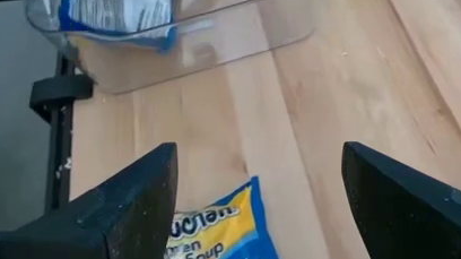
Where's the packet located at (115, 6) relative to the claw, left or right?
left
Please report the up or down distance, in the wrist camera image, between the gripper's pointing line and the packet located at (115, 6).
up: 16 millimeters
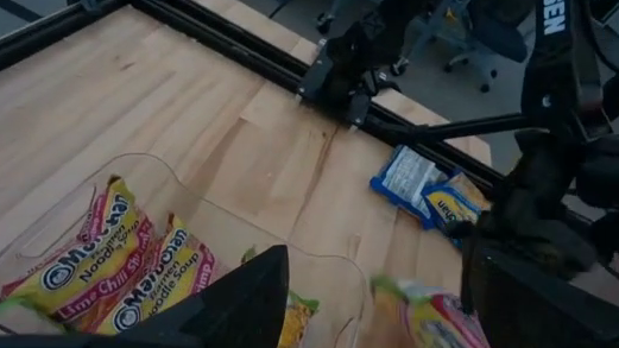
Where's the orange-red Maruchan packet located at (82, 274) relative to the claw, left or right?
left
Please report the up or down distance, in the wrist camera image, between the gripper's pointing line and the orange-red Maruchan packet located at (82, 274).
down: 96 millimeters
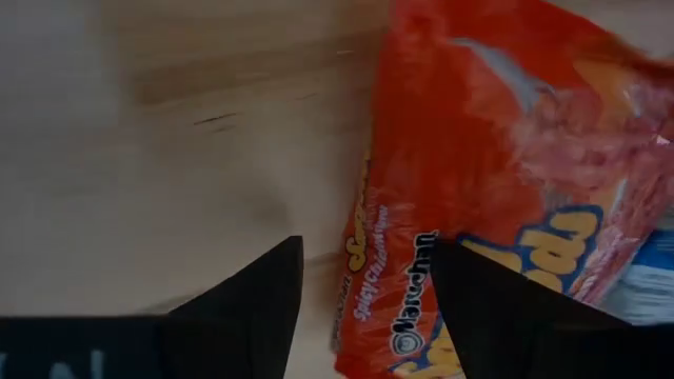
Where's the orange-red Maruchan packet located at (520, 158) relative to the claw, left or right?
right
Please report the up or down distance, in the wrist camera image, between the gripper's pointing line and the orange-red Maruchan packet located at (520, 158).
up: 30 millimeters
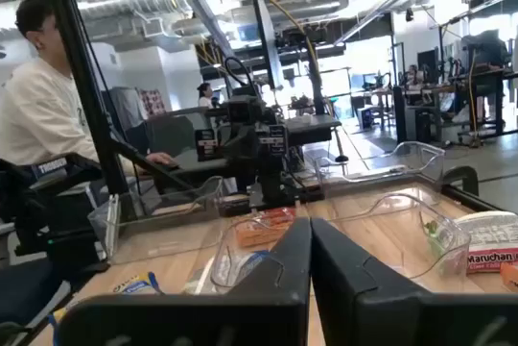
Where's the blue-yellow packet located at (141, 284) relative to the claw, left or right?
left
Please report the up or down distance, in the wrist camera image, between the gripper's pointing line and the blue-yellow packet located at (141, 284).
down: 242 millimeters
